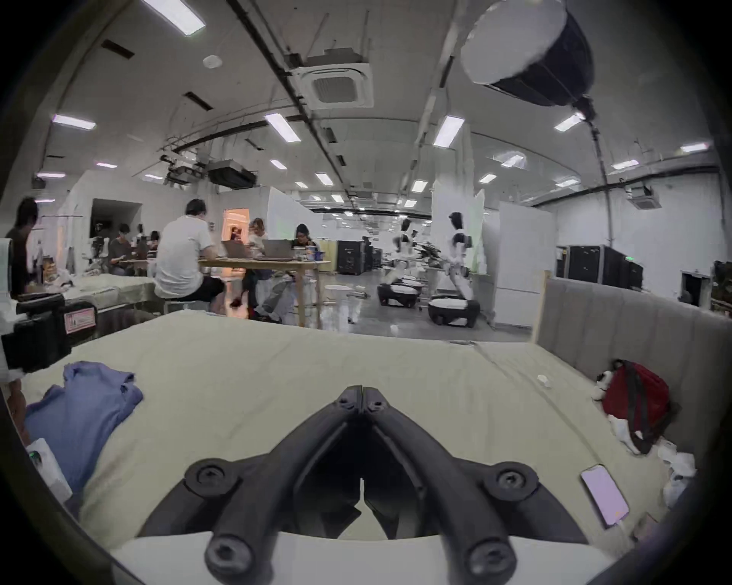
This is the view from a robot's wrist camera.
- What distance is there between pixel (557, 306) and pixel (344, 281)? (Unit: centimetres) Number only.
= 611.9
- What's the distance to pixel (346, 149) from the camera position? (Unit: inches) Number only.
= 269.4
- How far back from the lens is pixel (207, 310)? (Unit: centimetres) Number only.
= 151.5
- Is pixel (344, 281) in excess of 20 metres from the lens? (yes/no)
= no
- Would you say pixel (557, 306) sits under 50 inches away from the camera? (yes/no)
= yes
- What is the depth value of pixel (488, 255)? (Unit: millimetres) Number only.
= 3037
